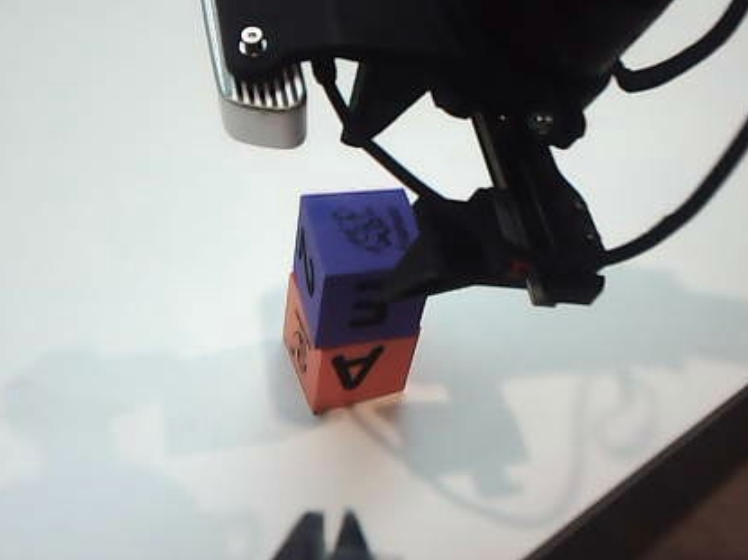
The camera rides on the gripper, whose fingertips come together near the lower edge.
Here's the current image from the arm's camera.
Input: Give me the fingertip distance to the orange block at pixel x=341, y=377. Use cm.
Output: 30.3
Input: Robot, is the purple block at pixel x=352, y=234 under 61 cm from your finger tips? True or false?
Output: True
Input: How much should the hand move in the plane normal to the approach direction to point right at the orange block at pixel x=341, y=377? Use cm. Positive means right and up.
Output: -2.6, -17.9
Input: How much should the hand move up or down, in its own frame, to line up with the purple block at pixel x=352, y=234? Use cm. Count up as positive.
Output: -10.1
